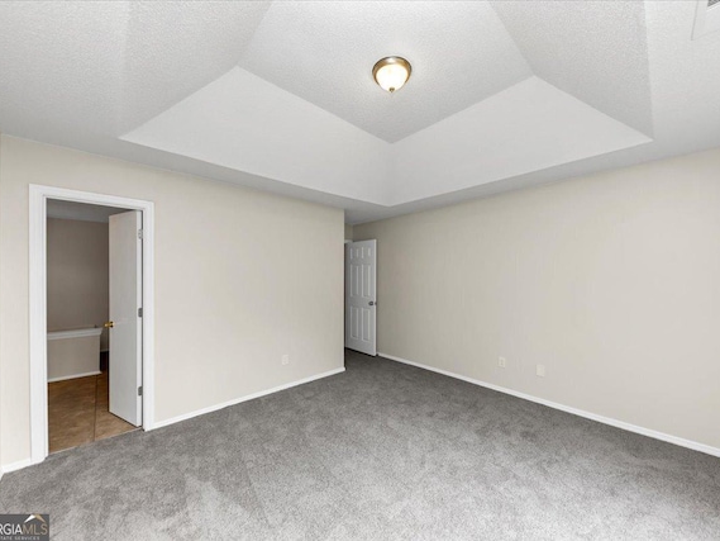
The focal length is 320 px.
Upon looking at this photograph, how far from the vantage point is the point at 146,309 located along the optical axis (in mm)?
2946

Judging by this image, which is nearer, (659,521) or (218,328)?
(659,521)

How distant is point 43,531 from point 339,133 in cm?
337

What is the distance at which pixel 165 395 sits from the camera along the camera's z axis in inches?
120

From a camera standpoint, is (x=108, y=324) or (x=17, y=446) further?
(x=108, y=324)

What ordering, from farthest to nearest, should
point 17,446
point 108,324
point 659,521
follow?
point 108,324 > point 17,446 > point 659,521

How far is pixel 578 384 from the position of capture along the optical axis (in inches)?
122

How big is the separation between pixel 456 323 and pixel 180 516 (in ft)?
11.2

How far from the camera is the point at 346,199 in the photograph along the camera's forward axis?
155 inches

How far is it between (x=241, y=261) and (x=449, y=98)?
2621 millimetres

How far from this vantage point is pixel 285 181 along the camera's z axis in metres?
3.25

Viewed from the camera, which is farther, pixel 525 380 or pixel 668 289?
pixel 525 380

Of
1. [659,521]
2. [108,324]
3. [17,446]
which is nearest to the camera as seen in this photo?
[659,521]

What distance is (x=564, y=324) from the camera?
3199 millimetres

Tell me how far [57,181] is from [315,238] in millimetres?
2454

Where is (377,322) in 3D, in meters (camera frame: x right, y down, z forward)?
(0.32, 0.90, 5.47)

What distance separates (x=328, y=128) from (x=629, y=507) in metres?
3.54

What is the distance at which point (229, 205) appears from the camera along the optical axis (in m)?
3.45

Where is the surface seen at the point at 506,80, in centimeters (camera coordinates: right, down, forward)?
(111, -143, 234)

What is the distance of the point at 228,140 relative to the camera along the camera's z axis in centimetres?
266

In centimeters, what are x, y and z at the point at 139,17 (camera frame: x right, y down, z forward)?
(-97, -112, 144)

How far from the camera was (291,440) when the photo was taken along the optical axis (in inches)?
107

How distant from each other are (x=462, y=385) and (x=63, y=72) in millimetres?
4369
